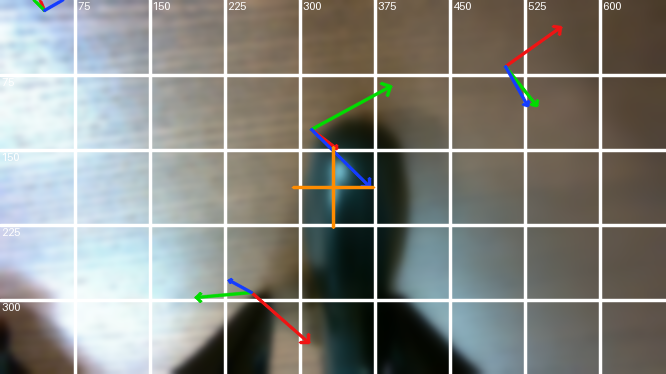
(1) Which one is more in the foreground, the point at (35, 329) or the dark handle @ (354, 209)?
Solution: the dark handle @ (354, 209)
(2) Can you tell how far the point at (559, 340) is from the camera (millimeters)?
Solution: roughly 107 mm
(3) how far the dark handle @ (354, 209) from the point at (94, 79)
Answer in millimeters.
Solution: roughly 65 mm
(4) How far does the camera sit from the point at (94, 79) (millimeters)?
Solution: roughly 75 mm
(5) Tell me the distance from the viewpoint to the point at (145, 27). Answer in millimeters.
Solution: roughly 72 mm
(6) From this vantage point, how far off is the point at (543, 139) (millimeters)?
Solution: roughly 83 mm
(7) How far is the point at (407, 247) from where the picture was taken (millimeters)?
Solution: roughly 93 mm
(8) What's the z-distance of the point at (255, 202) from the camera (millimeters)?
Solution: roughly 87 mm
